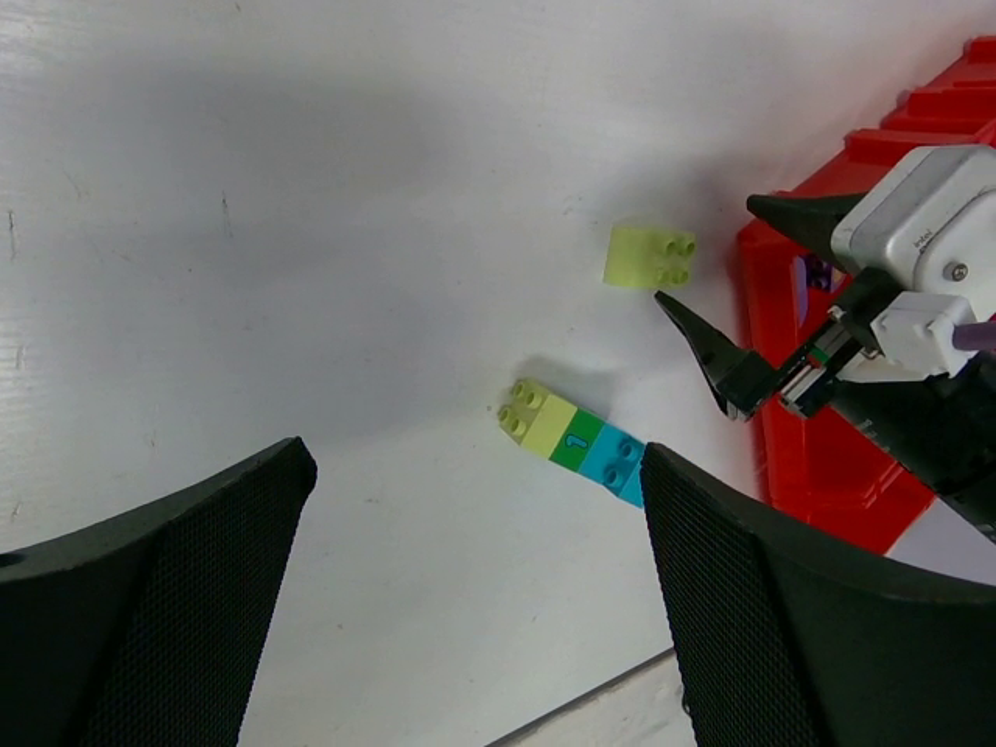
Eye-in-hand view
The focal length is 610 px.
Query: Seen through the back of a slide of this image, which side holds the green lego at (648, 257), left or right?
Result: left
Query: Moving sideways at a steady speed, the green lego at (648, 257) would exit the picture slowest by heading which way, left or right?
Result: left
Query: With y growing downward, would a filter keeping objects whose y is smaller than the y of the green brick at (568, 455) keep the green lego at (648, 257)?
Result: yes
